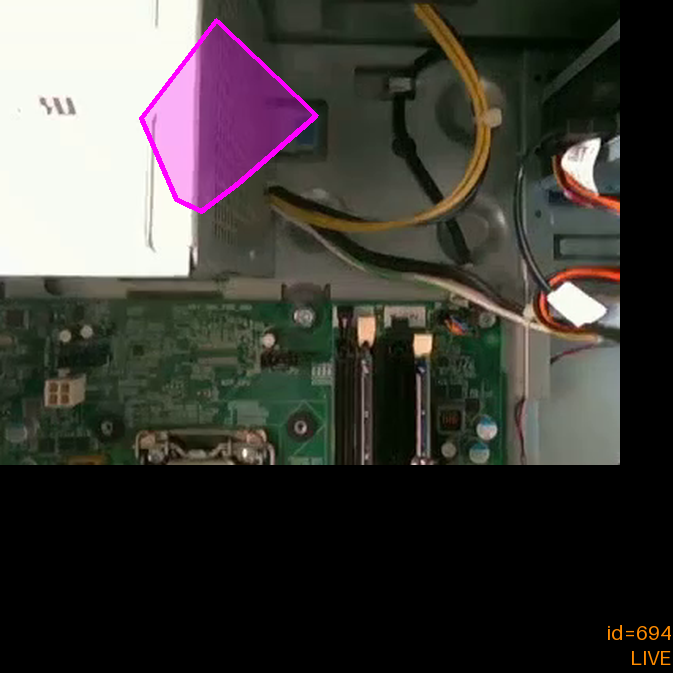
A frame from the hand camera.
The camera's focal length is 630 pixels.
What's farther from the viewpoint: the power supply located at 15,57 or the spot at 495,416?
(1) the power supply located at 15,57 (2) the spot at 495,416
(2)

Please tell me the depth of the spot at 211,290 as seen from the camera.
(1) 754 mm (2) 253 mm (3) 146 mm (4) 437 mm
(2)

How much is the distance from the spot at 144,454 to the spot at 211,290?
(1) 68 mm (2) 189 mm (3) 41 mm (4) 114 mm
(1)

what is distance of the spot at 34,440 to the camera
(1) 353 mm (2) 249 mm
(2)

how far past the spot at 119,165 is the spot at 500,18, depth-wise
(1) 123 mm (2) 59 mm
(1)

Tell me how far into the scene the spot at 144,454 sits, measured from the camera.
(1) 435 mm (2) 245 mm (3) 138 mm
(2)

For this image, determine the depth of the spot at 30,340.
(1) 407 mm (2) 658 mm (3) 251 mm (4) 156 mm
(3)

